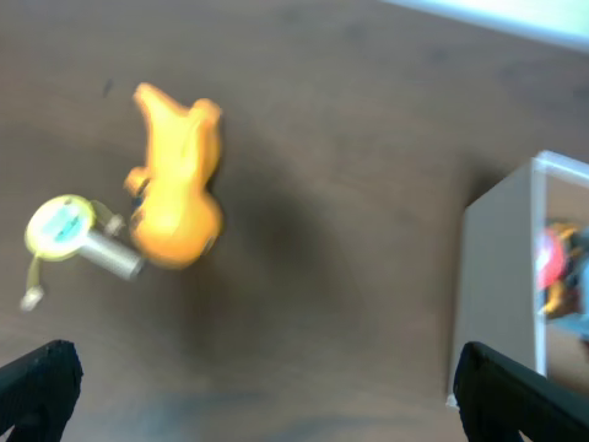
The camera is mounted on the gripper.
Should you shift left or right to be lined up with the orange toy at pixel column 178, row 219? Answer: left
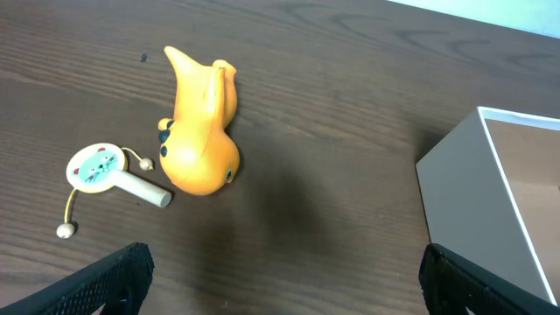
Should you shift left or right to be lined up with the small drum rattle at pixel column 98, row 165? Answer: left
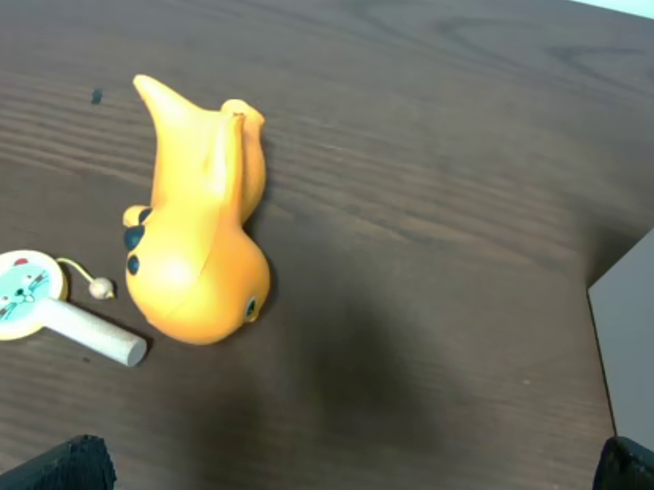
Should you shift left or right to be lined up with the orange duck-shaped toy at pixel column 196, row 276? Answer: left
